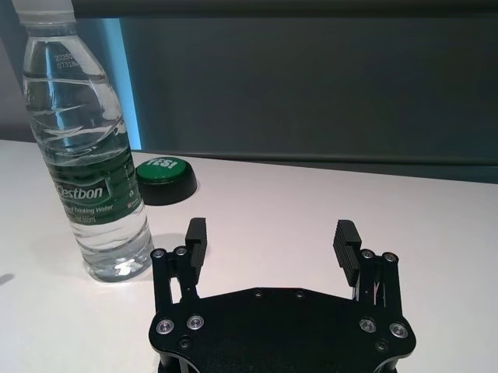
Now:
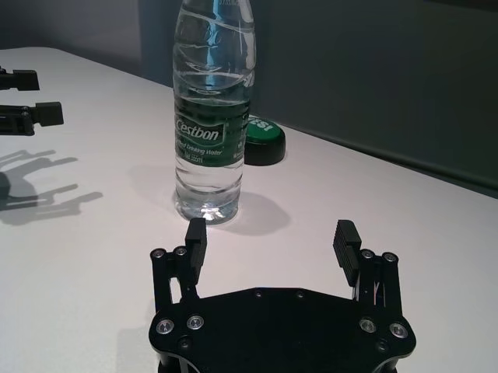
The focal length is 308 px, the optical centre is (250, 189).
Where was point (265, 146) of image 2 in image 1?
[173, 183]
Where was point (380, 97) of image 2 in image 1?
[281, 107]
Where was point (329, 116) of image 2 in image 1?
[242, 135]
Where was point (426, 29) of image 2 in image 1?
[300, 40]
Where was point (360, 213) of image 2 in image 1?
[278, 222]
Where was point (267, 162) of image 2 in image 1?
[178, 199]
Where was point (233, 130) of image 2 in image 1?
[119, 181]
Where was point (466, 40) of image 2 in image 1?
[336, 43]
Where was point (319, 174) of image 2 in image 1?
[234, 195]
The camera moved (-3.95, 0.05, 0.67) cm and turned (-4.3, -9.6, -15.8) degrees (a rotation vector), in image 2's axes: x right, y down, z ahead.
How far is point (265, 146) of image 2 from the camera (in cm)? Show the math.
Same point in image 1: (173, 183)
Lens distortion: small
Without the rotation = (173, 183) rotated by (4.3, 9.6, 15.8) degrees = (233, 147)
Disparity in x = 233 - 265 = -32 px
Pixels from centre = 233 - 250 = -17 px
Depth = (focal length × move right - pixels from centre × move ahead) / disparity = (308 × (-3.95) - (-17) × 0.67) / (-32) = (-1216.6 - (-11.39)) / (-32) = -1205.21 / (-32) = 37.7 cm
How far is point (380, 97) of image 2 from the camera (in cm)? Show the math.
Same point in image 1: (281, 107)
Lens distortion: small
Without the rotation = (281, 107) rotated by (4.3, 9.6, 15.8) degrees = (361, 98)
Disparity in x = 361 - 380 = -19 px
Pixels from centre = 361 - 250 = 111 px
Depth = (focal length × move right - pixels from centre × move ahead) / disparity = (308 × (-3.95) - 111 × 0.67) / (-19) = (-1216.6 - 74.37) / (-19) = -1290.97 / (-19) = 67.9 cm
